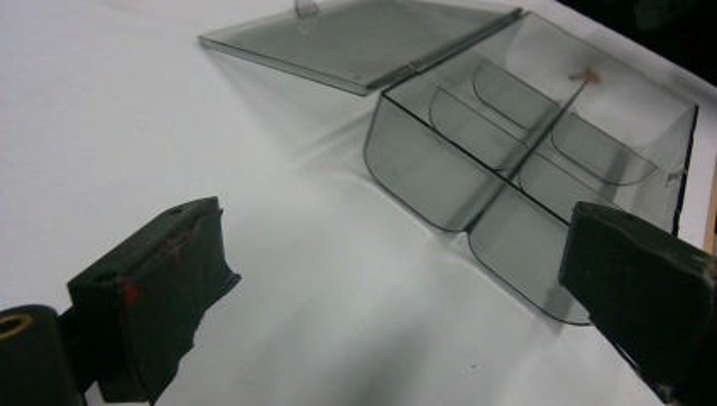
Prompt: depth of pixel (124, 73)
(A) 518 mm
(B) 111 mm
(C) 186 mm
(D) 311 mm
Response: (C)

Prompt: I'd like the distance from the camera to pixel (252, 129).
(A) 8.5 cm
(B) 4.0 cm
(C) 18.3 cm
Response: (C)

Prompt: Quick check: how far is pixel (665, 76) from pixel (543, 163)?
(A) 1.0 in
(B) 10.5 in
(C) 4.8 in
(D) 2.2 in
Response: (B)

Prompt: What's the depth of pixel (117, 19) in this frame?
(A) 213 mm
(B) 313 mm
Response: (A)

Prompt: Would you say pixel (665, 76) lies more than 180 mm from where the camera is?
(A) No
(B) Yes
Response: (B)

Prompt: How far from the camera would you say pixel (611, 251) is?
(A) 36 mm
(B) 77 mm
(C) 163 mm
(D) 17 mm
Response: (B)

